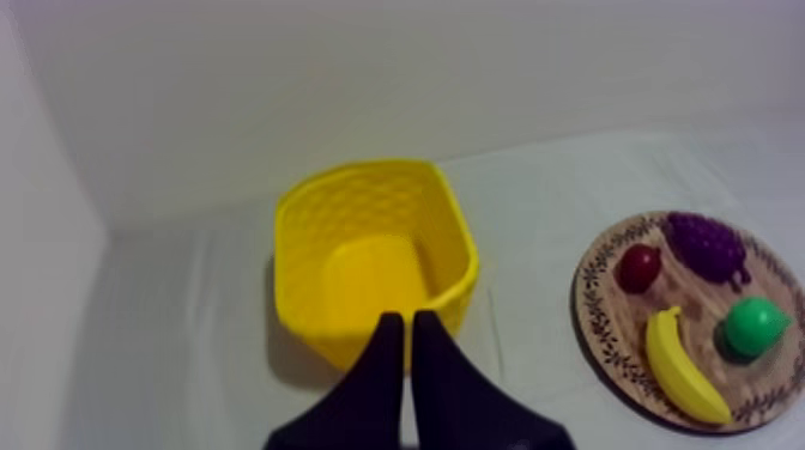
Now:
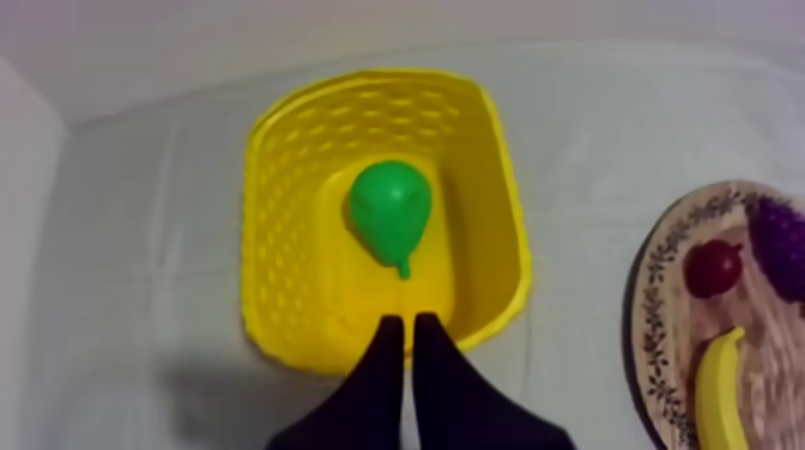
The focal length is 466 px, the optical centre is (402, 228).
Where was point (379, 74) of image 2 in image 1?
[363, 166]
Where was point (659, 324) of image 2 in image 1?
[602, 314]
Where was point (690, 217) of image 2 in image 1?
[613, 241]
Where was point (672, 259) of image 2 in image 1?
[603, 270]
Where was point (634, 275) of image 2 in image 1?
[574, 288]
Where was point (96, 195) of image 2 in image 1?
[137, 282]
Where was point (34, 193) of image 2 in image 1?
[80, 277]
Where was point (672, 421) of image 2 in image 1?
[634, 380]
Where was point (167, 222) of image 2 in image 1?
[201, 296]
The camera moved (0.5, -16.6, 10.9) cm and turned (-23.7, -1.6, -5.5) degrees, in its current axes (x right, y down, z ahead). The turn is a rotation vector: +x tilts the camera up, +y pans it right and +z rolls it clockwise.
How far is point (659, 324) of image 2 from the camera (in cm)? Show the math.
Same point in image 1: (602, 314)
Lens distortion: too large to triangulate
Estimated depth: about 36.1 cm
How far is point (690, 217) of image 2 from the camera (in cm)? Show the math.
Same point in image 1: (613, 241)
Lens distortion: too large to triangulate
Estimated depth: about 39.7 cm
